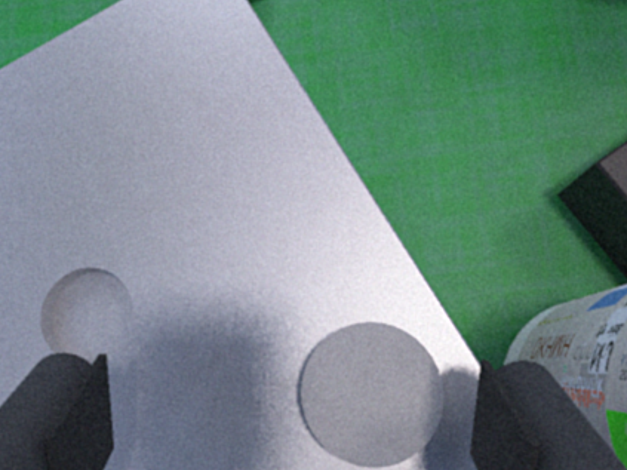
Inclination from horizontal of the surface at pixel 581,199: 90 deg
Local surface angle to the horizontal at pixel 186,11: 0 deg
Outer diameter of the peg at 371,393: 3.0 cm
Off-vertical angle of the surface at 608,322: 0 deg
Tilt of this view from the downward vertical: 13 deg
